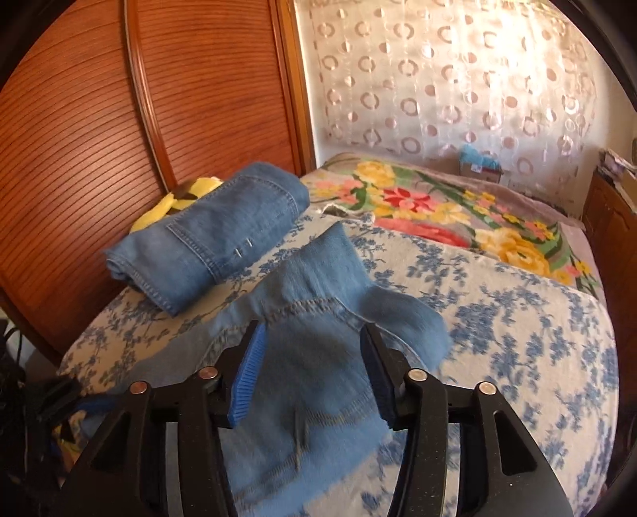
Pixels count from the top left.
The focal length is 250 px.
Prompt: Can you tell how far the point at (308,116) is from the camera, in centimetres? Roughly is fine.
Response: I'd say 190 centimetres.

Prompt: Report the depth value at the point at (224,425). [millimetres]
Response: 62 millimetres, roughly.

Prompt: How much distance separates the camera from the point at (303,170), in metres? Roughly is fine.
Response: About 1.27 metres.

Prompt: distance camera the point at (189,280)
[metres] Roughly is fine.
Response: Maybe 0.24 metres.

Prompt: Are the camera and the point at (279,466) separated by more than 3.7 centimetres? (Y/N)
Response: Y

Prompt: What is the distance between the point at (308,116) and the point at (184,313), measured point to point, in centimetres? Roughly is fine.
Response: It's about 214 centimetres.

